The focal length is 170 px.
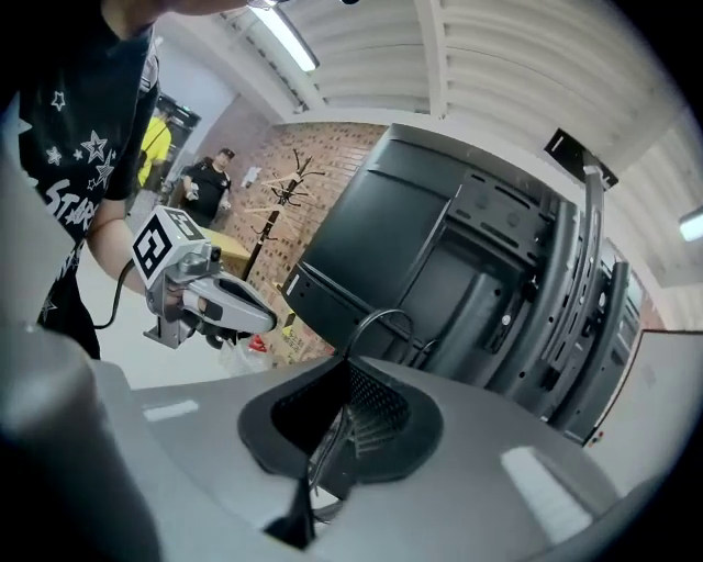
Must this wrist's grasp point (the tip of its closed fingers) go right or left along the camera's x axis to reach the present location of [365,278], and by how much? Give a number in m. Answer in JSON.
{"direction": "right", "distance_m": 0.038}

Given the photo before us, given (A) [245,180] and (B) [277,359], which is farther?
(A) [245,180]

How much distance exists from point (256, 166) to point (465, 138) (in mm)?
2235

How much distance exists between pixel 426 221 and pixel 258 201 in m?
1.803

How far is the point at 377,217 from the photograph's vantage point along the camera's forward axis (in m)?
0.371

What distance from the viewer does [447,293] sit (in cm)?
30.3

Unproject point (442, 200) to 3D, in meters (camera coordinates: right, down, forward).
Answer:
(0.207, -0.175, 0.329)

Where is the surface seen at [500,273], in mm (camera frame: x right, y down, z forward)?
(287, -6, 255)

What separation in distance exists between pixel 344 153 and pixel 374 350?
4.993 feet

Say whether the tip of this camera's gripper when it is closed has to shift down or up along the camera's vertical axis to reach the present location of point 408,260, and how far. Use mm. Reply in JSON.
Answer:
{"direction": "up", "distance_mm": 87}

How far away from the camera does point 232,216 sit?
1707 millimetres

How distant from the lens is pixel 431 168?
1.145 feet

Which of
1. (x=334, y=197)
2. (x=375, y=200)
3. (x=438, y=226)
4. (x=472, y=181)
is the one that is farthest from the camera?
(x=334, y=197)

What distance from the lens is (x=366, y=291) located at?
35.4 centimetres

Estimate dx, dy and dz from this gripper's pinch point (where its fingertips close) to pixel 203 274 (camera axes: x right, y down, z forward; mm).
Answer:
(-172, -55, 56)

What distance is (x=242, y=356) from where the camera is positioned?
0.775m

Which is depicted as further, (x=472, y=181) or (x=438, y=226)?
(x=438, y=226)

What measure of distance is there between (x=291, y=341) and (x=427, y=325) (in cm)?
68.2

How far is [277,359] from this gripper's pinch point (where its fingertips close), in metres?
0.874

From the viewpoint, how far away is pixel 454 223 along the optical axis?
0.255 m

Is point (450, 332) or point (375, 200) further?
point (375, 200)

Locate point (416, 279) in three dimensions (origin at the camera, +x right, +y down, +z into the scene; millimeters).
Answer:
(135, 5, 326)

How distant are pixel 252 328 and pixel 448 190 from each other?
457 millimetres

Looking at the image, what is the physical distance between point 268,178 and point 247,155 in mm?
906

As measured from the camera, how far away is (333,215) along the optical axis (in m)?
0.413

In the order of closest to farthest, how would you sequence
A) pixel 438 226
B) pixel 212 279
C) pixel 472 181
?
pixel 212 279 < pixel 472 181 < pixel 438 226

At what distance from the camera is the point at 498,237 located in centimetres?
21.8
